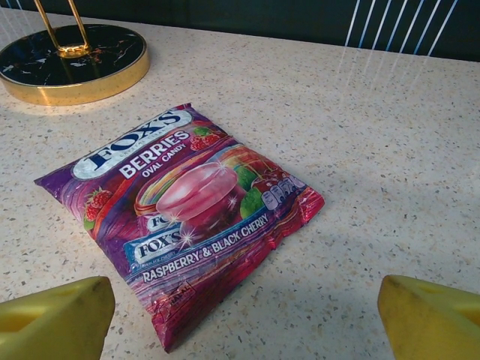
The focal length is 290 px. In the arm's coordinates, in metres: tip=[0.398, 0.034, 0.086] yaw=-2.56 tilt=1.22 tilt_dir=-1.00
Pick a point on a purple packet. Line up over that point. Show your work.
Purple packet: pixel (187, 217)
Where the gripper would land: (238, 354)
Error right in the image ~ -0.029 m
Error up in the image ~ 0.061 m
Image right, in the arm's axes = (cos(yaw), sin(yaw)) = (cos(-2.56), sin(-2.56)) = (-0.836, -0.549)
Image up, in the arm's axes = (-sin(yaw), cos(yaw)) = (0.549, -0.836)
Move = error right * image right + error up * image up = -0.029 * (-0.836, -0.549) + 0.061 * (0.549, -0.836) = (0.058, -0.035) m
Goal = tip + move = (0.398, 0.034) + (0.058, -0.035) = (0.456, -0.001) m
Distance to move = sqrt(0.058**2 + (-0.035)**2) = 0.068 m
Lined up already (within 0.02 m)? 0.068 >= 0.02, so no
